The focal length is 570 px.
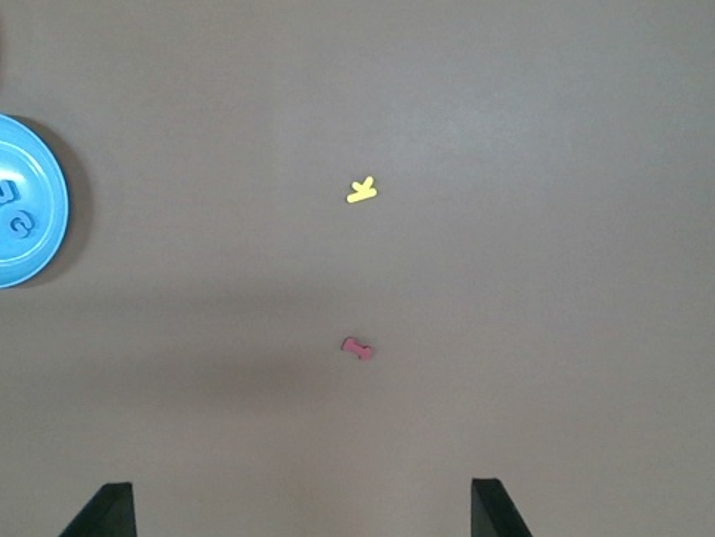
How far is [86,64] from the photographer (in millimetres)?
629

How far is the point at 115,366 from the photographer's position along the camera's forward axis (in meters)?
0.675

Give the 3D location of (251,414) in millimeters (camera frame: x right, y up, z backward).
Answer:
(-128, -177, -683)

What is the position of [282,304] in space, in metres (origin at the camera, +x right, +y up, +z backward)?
(-0.087, -0.041, -0.665)

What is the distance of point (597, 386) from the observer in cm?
67.8

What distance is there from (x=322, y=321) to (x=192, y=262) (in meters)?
0.166

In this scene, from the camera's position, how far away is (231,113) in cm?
63.6

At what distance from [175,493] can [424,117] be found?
1.777 feet

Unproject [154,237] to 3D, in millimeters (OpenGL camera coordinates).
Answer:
(-235, 36, -654)

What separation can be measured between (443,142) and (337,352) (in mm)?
268

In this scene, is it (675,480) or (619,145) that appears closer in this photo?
(619,145)

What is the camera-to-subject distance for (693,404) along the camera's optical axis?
0.680 meters

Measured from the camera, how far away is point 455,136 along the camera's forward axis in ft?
2.099

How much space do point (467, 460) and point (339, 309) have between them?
9.53 inches

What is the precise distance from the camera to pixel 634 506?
0.697 metres

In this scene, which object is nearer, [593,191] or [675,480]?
[593,191]

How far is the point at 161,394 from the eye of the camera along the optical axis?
0.680 meters

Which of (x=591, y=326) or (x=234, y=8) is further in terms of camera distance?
(x=591, y=326)

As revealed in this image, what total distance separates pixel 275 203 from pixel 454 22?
27.6cm

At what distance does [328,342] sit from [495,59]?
36.6 cm

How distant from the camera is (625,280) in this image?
2.167 ft
